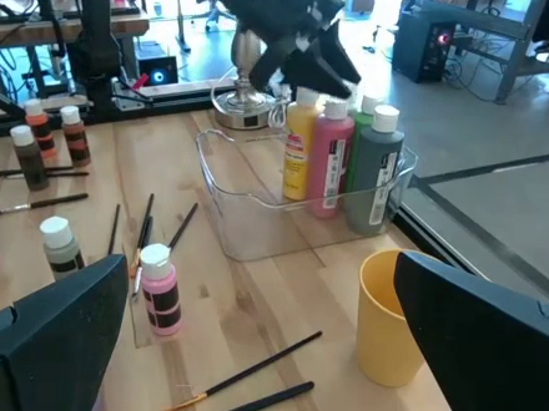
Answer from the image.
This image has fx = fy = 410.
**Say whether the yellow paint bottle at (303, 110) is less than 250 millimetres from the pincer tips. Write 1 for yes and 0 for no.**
0

